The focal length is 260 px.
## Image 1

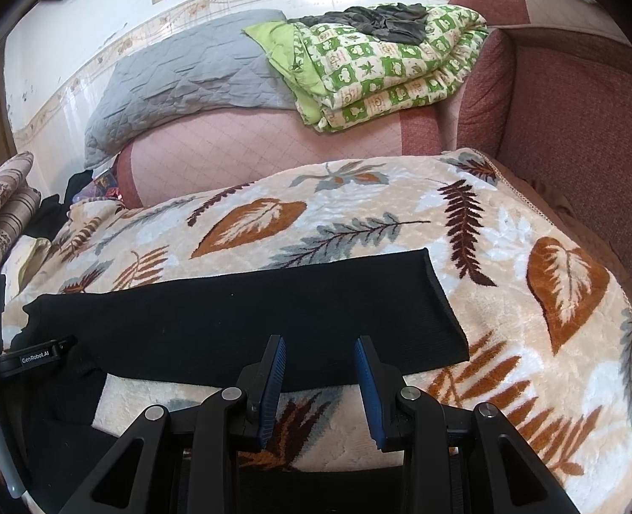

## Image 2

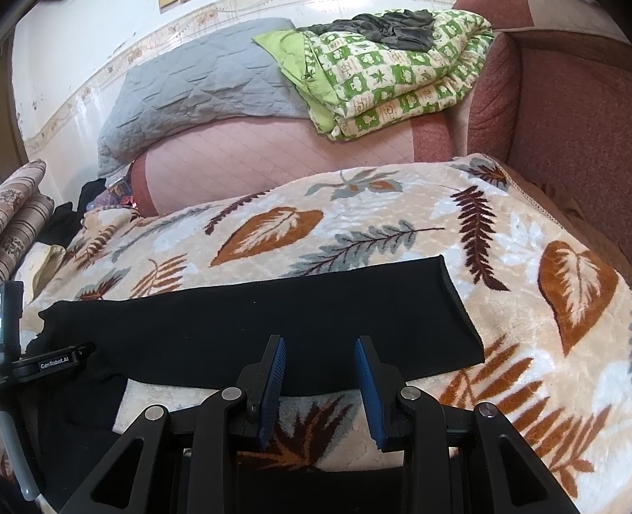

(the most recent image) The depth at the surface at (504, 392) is 5.0 in.
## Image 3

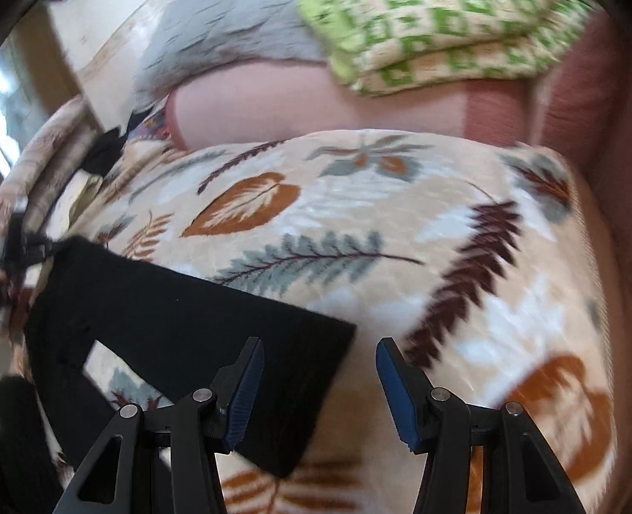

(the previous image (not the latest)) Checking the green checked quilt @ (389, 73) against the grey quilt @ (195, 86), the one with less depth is the green checked quilt.
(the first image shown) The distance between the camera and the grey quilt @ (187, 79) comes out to 16.4 in.
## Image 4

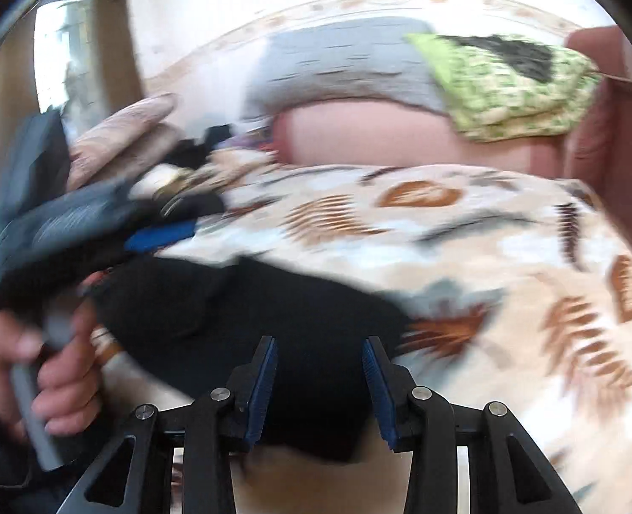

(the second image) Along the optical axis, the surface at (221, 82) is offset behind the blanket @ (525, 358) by 11.8 in.
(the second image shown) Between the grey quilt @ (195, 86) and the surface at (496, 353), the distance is 26.4 in.
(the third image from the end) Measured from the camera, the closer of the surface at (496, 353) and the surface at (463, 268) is the surface at (496, 353).
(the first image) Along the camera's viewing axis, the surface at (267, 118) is 18.9 in out.
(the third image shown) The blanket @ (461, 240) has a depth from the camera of 8.6 in.
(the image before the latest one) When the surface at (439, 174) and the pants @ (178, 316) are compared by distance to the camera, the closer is the pants @ (178, 316).
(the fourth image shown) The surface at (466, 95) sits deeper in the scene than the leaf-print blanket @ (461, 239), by 4.6 in.
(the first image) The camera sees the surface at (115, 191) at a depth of 22.1 in.
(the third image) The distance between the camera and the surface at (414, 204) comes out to 10.2 in.
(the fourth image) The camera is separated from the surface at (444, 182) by 17.8 in.
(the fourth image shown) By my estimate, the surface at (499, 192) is 15.5 in from the camera.
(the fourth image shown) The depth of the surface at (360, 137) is 24.4 in.
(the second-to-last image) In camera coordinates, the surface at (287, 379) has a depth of 6.2 in.
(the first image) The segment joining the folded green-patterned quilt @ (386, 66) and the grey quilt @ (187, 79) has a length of 15.8 in.
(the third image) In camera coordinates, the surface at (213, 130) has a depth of 20.5 in.
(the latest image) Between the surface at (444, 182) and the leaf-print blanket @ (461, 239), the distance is 8.2 in.
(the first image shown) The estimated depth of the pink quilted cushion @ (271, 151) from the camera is 19.9 in.
